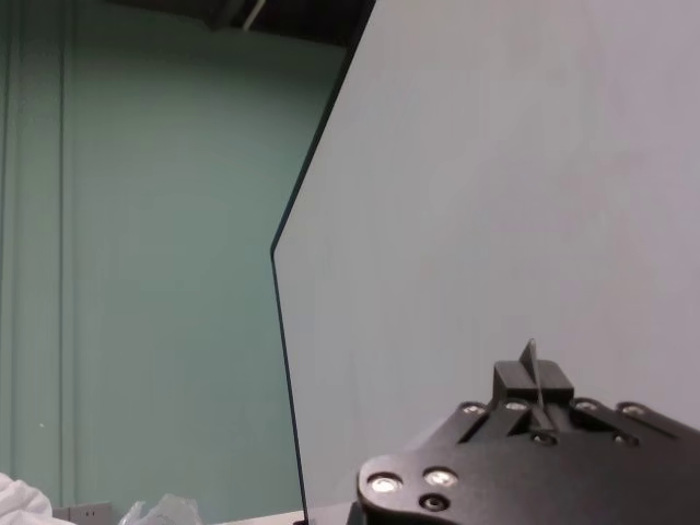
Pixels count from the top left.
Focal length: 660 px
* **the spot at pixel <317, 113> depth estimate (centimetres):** 204
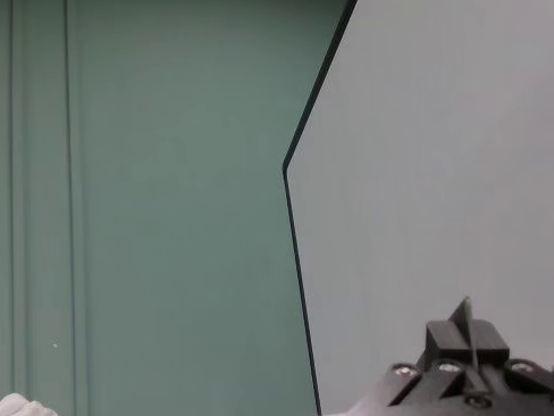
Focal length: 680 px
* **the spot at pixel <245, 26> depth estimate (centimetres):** 189
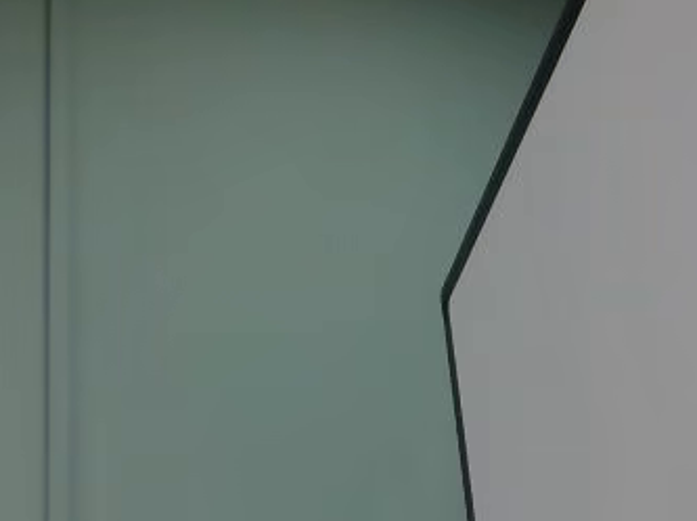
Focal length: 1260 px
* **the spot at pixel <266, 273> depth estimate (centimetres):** 171
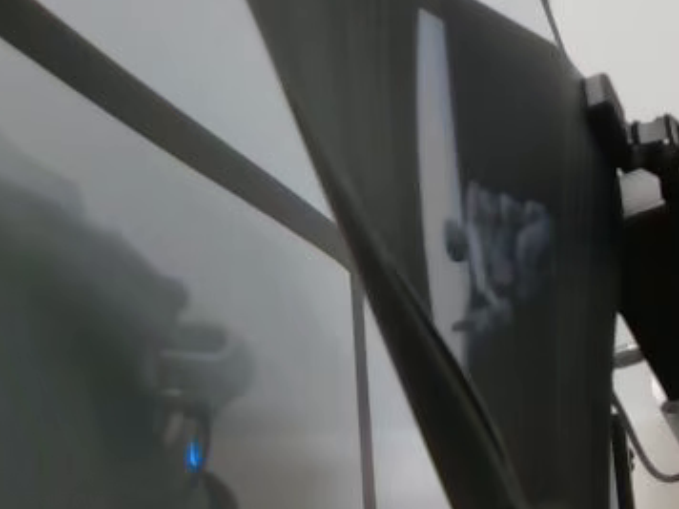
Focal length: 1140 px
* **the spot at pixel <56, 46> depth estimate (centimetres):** 27
